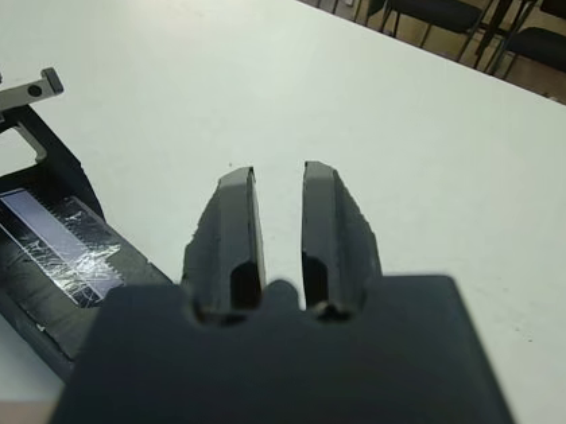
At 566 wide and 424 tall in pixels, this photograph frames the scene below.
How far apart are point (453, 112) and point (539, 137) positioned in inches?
3.44

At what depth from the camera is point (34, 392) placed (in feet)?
0.549

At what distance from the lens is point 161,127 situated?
1.032 feet

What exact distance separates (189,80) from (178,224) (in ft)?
0.626

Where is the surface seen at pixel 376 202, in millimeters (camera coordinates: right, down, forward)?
(67, -7, 286)

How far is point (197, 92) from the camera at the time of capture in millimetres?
364

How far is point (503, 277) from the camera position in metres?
0.251

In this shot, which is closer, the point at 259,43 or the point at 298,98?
the point at 298,98

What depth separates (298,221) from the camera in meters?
0.260

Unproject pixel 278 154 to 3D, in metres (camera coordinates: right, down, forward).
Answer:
(-0.004, -0.046, 0.311)

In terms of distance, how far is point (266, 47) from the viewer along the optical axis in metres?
0.469

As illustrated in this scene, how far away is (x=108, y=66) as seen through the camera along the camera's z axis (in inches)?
14.61

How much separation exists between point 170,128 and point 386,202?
0.578 ft

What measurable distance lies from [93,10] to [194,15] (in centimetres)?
11.9

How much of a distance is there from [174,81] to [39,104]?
11.3cm

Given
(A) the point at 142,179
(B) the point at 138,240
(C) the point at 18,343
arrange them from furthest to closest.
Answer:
(A) the point at 142,179
(B) the point at 138,240
(C) the point at 18,343

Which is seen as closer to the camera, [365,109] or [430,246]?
[430,246]

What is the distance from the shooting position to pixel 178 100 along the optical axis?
348mm

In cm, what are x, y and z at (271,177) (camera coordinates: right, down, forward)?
(-0.8, -2.6, 28.9)

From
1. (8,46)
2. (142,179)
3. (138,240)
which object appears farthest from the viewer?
(8,46)

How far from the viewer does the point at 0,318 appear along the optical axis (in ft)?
0.612

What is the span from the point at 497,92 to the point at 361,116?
221 millimetres

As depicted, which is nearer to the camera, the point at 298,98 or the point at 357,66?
the point at 298,98
